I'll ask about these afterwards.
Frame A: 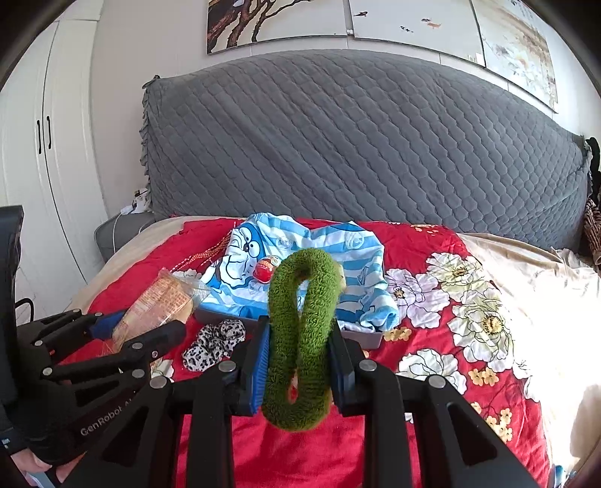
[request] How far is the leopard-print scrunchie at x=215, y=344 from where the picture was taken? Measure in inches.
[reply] 11 in.
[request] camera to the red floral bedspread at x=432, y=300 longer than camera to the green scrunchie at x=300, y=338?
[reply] Yes.
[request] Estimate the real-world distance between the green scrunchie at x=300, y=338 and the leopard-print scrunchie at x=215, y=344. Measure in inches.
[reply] 9 in.
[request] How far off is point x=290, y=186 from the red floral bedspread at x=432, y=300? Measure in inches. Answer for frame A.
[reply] 20 in.
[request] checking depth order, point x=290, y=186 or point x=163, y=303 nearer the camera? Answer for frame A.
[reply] Point x=163, y=303.
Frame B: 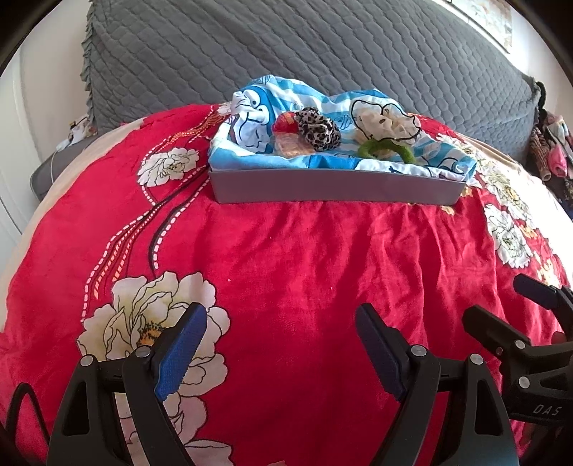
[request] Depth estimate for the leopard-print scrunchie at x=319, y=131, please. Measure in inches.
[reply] 8 in.
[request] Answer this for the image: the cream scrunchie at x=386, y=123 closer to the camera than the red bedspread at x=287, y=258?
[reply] No.
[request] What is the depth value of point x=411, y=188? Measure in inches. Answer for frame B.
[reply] 8 in.
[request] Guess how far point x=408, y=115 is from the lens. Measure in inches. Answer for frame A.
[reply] 21 in.
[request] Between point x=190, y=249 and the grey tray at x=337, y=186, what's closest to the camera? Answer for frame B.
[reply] Point x=190, y=249.
